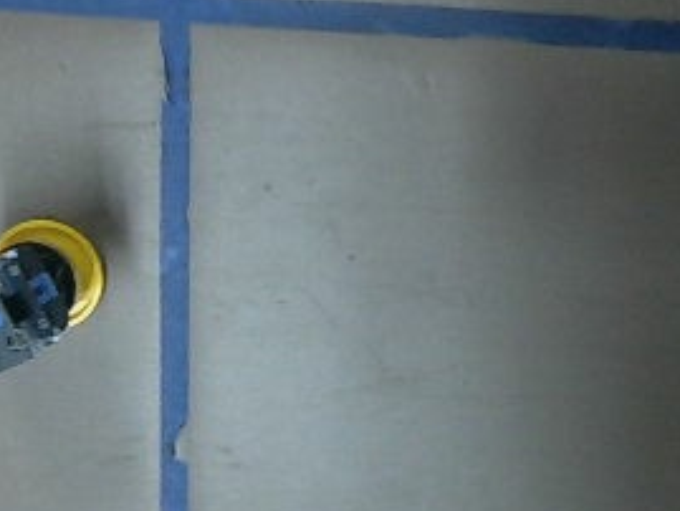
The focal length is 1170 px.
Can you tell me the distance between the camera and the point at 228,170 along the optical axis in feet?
1.32

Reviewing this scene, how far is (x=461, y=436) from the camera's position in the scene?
41.5cm

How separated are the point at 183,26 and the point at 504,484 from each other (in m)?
0.19

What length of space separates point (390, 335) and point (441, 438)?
0.139 ft

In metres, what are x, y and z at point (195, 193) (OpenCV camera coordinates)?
(-0.049, -0.021, 0.405)

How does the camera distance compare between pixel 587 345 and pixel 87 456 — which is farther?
pixel 87 456

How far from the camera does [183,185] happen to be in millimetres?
405

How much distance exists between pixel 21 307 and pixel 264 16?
0.12 m

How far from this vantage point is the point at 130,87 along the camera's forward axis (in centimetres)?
39.9

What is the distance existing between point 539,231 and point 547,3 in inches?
2.99

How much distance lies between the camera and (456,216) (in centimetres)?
39.8

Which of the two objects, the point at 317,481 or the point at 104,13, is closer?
the point at 104,13

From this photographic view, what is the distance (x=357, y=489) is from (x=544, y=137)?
0.468ft

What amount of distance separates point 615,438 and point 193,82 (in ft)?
0.63

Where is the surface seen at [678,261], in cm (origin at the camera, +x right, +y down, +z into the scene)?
(11.6, 0.2, 39.5)

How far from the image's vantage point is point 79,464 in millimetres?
431

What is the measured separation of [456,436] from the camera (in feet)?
1.36

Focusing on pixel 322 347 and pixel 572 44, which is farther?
pixel 322 347

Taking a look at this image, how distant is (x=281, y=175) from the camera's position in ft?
1.31

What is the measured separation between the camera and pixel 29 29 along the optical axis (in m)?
0.40

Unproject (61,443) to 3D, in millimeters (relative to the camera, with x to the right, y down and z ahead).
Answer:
(-100, 68, 430)
